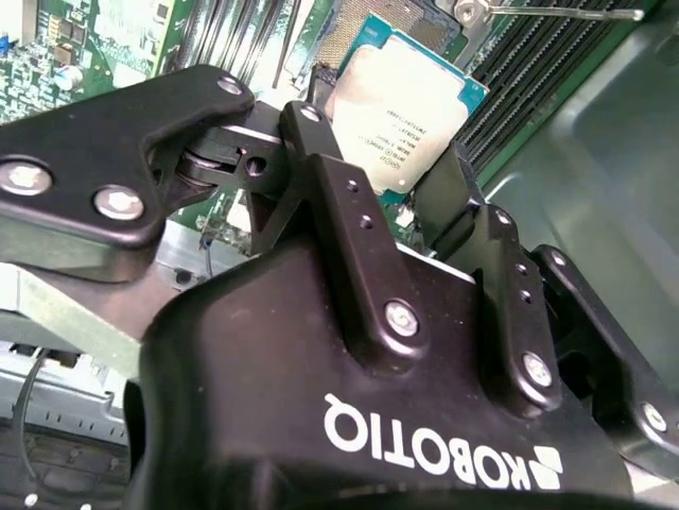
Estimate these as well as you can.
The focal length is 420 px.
more distant of the point at (x=98, y=393) / the cpu located at (x=414, y=95) = the point at (x=98, y=393)
more distant of the point at (x=387, y=174) / the point at (x=654, y=379) = the point at (x=387, y=174)
more distant of the point at (x=418, y=194) / the point at (x=213, y=72) = the point at (x=418, y=194)
more distant of the point at (x=610, y=190) / the point at (x=118, y=463) = the point at (x=118, y=463)
